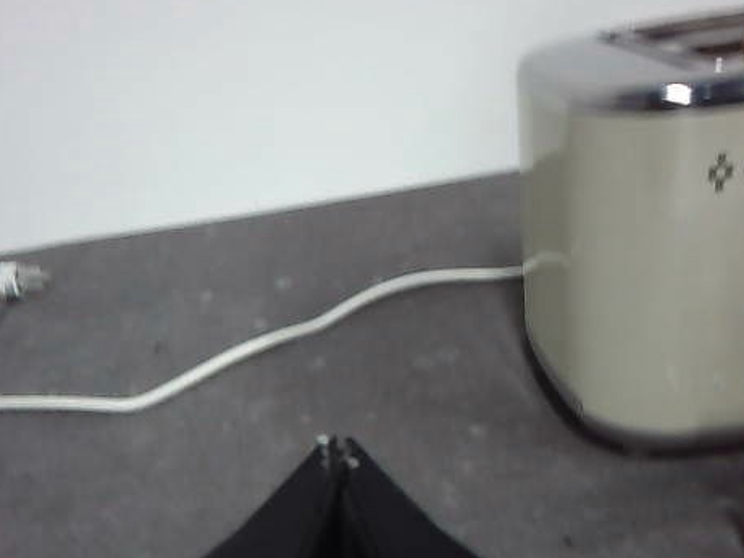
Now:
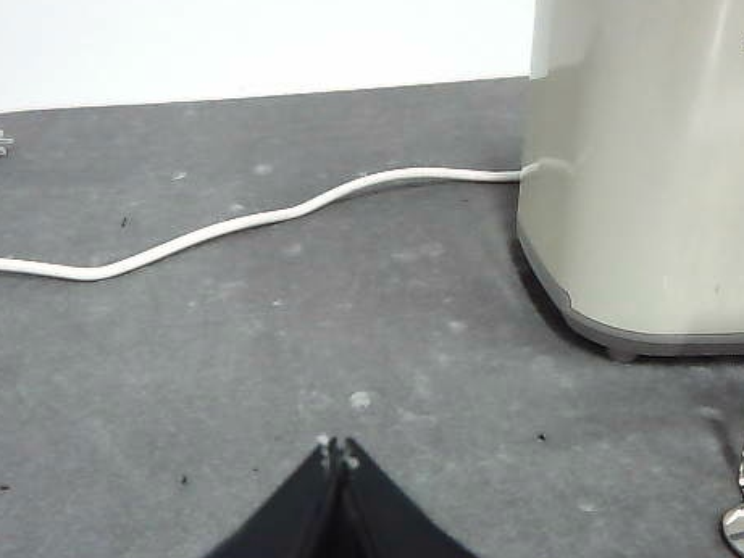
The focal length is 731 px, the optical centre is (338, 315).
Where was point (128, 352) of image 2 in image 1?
[169, 481]
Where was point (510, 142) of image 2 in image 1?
[514, 237]
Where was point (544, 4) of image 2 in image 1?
[525, 134]
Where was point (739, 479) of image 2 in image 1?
out of view
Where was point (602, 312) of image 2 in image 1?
[613, 409]
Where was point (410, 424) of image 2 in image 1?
hidden
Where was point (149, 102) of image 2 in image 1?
[172, 225]
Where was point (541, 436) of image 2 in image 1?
[567, 540]
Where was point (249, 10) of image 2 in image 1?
[259, 134]
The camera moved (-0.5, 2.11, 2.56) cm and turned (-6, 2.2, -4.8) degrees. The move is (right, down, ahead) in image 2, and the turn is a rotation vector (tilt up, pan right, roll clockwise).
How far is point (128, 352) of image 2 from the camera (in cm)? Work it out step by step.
In image 1: (169, 481)
Lens distortion: small
Without the rotation = (169, 481) rotated by (6, -2.2, 4.8) degrees = (132, 388)
Parallax in y = 388 - 352 = 36 px
Pixels from centre = 388 - 315 = 73 px
Depth = (focal length * move down - pixels from centre * move ahead) / parallax = (731 * 2.11 - 73 * 2.56) / 36 = (1542.41 - 186.88) / 36 = 1355.53 / 36 = 37.7 cm
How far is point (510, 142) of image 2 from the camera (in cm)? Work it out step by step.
In image 1: (514, 237)
Lens distortion: small
Without the rotation = (514, 237) rotated by (6, -2.2, 4.8) degrees = (496, 174)
Parallax in y = 174 - 142 = 32 px
Pixels from centre = 174 - 315 = -141 px
Depth = (focal length * move down - pixels from centre * move ahead) / parallax = (731 * 2.11 - (-141) * 2.56) / 32 = (1542.41 - (-360.96)) / 32 = 1903.37 / 32 = 59.5 cm
